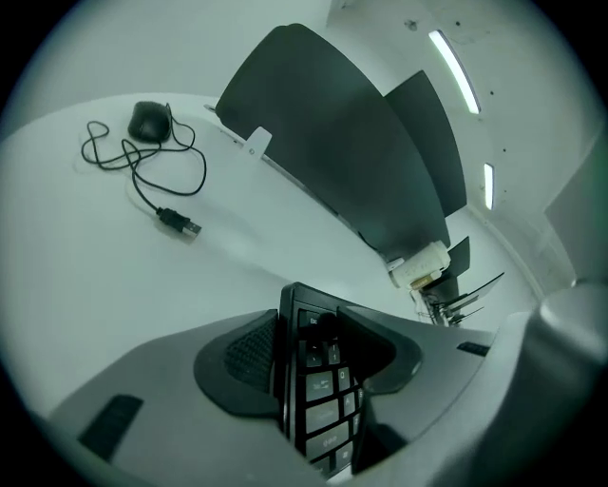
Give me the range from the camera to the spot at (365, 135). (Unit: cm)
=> about 23.4 cm
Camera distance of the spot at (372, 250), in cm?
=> about 46.3 cm
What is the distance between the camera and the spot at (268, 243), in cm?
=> about 16.4 cm
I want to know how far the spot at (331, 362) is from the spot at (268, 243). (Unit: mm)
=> about 132 mm
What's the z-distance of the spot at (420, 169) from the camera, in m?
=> about 0.265 m
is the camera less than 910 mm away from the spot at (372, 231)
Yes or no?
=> yes
